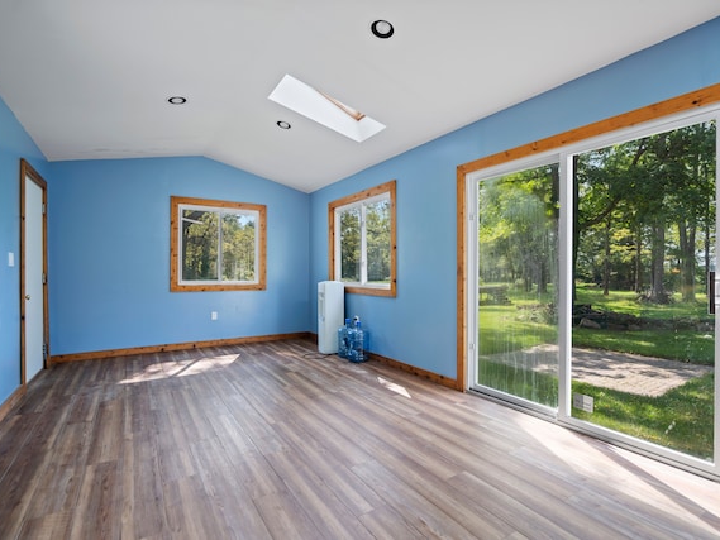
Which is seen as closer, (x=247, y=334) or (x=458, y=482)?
(x=458, y=482)

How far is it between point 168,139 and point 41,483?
12.3 ft

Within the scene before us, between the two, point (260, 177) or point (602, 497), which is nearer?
point (602, 497)

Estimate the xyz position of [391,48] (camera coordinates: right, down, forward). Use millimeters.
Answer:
(219, -1531, 2631)

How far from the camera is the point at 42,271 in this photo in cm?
442

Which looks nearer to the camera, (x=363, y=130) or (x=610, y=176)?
(x=610, y=176)

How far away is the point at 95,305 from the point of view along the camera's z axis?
4899 mm

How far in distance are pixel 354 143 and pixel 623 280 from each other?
2.95 metres

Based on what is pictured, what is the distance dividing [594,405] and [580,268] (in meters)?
0.94

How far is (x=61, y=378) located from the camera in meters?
4.04

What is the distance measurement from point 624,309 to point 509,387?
3.73ft

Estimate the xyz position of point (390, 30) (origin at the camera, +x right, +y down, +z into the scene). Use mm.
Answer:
(198, -1551, 2470)

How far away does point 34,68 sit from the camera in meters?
2.80

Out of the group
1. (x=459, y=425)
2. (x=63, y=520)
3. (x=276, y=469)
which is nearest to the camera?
(x=63, y=520)

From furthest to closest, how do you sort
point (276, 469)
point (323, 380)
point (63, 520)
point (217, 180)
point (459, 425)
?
point (217, 180) > point (323, 380) > point (459, 425) > point (276, 469) > point (63, 520)

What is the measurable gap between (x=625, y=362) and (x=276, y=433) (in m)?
2.40

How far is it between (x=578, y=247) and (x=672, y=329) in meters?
0.74

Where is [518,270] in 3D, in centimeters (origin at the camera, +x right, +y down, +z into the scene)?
(130, 0, 313)

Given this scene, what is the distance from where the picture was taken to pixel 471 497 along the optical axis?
74.2 inches

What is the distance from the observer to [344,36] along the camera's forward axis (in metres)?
2.59

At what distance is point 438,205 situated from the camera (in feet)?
12.5

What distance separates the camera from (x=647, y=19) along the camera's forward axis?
6.68 feet

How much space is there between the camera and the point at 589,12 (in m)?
2.05
